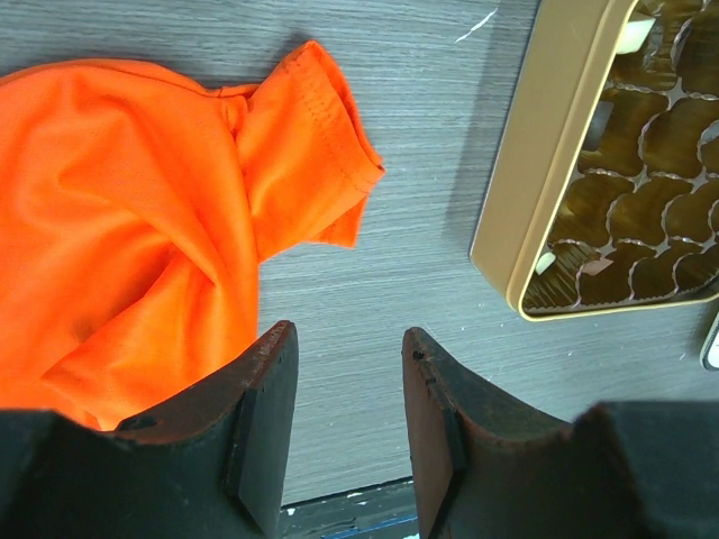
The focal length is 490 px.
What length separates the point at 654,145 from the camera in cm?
26.5

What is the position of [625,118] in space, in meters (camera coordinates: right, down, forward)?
(0.135, -0.077, 0.246)

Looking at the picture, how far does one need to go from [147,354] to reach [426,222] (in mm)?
170

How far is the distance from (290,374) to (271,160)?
0.123 meters

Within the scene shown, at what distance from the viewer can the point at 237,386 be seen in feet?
0.303

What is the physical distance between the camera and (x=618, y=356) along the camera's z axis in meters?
0.450

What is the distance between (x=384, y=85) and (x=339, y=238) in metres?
0.083

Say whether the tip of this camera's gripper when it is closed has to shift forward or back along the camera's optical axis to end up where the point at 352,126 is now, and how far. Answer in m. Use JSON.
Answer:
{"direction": "forward", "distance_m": 0.066}

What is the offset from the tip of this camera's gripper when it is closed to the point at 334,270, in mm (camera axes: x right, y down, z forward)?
(-12, -18, 144)

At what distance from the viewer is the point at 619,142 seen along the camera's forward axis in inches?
9.92

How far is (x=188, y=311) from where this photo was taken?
229mm

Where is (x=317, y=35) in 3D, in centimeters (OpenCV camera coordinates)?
(-1.9, -10.5, 21.8)

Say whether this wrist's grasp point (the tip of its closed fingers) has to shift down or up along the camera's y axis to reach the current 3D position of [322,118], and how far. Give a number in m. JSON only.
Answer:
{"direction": "up", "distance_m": 0.086}

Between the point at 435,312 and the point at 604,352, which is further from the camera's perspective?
the point at 604,352

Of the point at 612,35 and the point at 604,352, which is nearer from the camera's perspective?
the point at 612,35

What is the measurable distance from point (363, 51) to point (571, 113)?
0.101 meters

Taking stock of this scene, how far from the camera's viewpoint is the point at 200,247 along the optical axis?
8.37 inches

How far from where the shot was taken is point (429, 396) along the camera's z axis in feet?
0.293

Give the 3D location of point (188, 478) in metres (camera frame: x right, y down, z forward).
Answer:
(-0.019, 0.023, 0.054)

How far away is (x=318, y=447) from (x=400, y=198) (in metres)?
0.215

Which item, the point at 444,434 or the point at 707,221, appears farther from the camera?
the point at 707,221

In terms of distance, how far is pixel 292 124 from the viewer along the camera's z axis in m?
0.217

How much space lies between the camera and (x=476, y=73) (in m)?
0.253

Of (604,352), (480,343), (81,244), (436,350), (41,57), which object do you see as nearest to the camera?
(436,350)

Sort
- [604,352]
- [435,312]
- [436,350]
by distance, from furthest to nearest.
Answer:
[604,352] > [435,312] > [436,350]

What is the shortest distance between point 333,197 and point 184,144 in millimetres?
69

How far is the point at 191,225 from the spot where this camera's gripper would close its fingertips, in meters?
0.101
